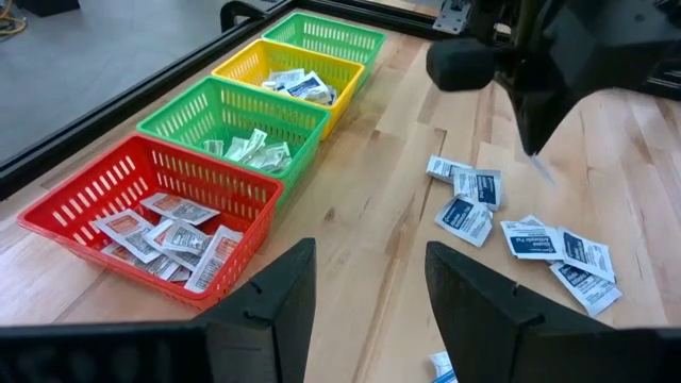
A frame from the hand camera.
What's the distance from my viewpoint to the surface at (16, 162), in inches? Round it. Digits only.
13
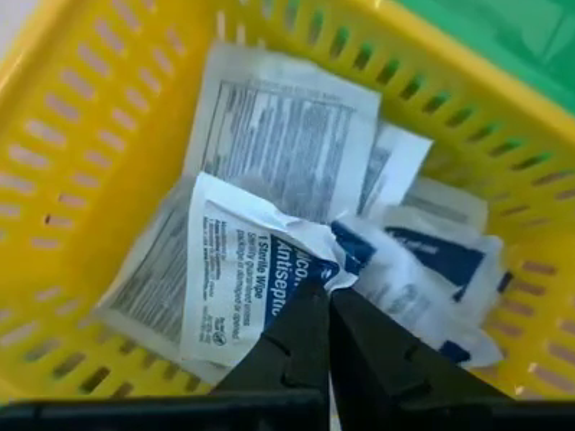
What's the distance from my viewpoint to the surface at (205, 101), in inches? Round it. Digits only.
5
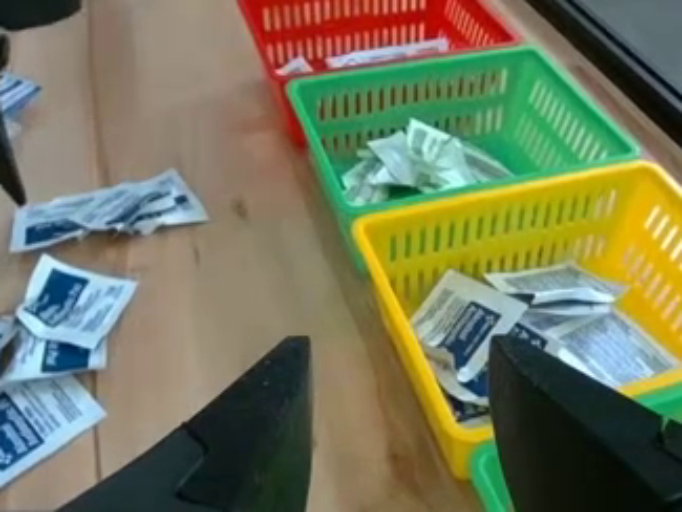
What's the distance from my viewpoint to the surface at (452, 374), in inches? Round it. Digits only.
11
